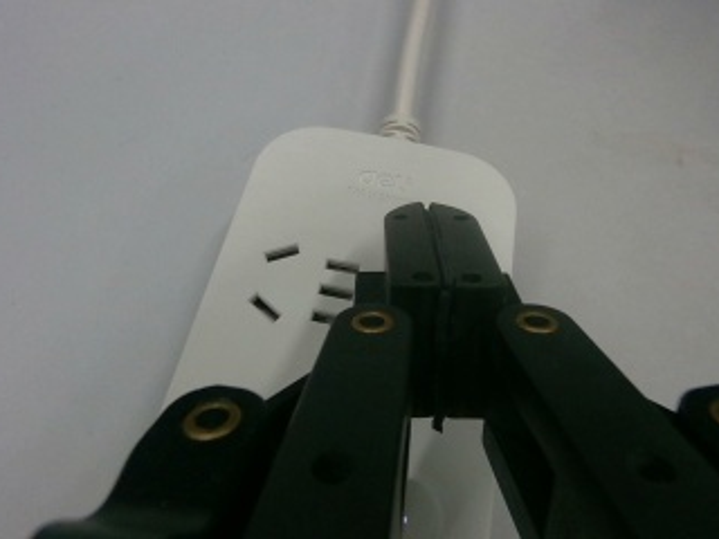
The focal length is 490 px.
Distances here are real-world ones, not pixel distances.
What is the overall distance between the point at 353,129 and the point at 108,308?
0.096 meters

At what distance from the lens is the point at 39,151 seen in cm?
16.6

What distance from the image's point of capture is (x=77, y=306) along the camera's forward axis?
5.64 inches

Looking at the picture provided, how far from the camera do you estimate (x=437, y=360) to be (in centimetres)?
8.2

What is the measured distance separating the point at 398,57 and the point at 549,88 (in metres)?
0.059

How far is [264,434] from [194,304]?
0.290 ft

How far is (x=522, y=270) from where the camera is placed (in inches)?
5.82

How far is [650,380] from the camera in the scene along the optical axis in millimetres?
133

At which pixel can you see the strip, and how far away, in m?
[299, 203], 0.121 m

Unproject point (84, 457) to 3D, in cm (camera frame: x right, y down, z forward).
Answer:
(-6.8, 4.7, 12.6)

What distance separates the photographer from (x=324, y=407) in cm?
6.0

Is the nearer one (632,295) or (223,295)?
(223,295)

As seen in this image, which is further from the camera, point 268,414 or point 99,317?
point 99,317

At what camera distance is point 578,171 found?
6.47 inches

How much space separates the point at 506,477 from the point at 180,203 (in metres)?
0.127

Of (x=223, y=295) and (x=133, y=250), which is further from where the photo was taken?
(x=133, y=250)

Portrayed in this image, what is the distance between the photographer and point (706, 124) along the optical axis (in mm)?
174

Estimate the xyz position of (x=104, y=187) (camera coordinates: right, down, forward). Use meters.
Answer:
(-0.081, -0.026, 0.161)
